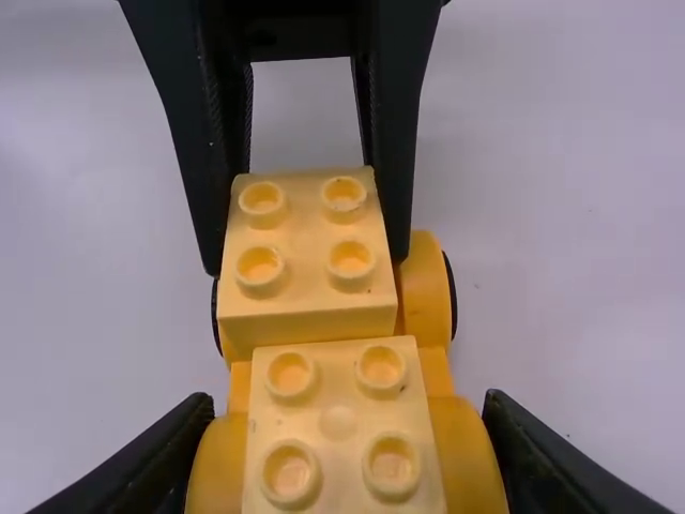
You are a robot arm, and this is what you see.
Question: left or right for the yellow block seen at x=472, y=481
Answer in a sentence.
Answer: To center on the yellow block seen at x=472, y=481, the arm must translate right.

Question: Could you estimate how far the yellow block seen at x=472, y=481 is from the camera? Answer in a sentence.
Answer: Seen from the camera, the yellow block seen at x=472, y=481 lies at a depth of 71 mm.

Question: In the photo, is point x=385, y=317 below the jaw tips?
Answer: No.

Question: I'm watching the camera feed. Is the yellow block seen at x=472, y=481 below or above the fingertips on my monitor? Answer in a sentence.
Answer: In the image, the yellow block seen at x=472, y=481 is below the fingertips.

